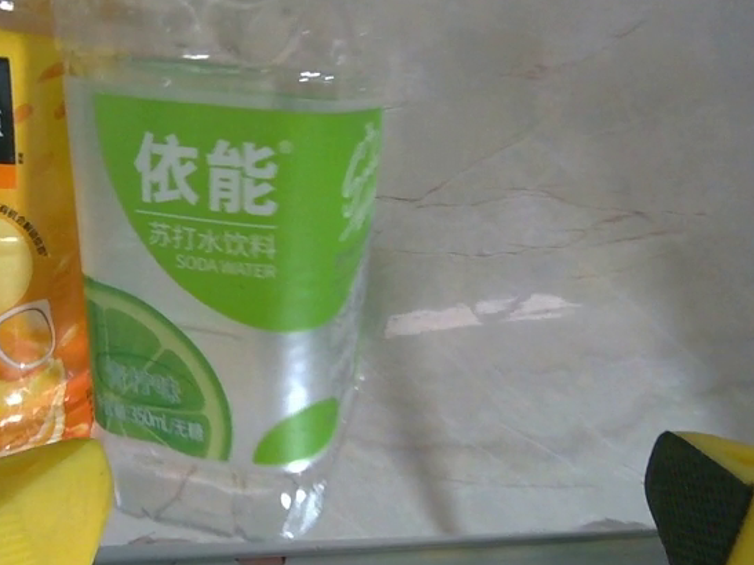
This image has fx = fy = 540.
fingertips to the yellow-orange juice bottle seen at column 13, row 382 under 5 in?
yes
